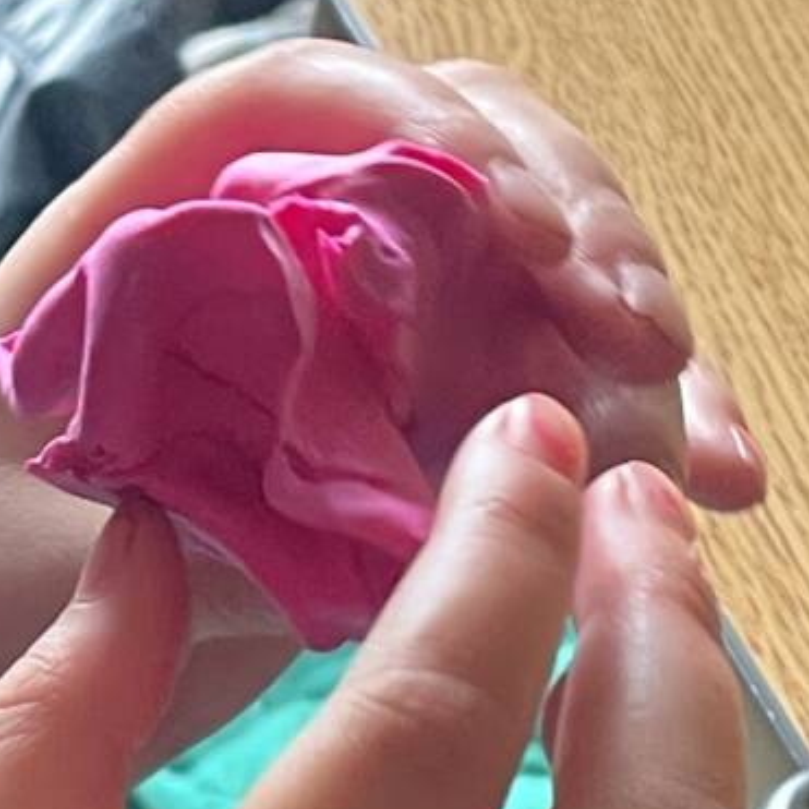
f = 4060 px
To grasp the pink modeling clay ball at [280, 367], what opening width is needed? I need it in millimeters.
For the pink modeling clay ball at [280, 367], the width is 48 mm.
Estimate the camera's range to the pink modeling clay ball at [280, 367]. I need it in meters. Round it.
In camera coordinates, the pink modeling clay ball at [280, 367] has a depth of 0.37 m.
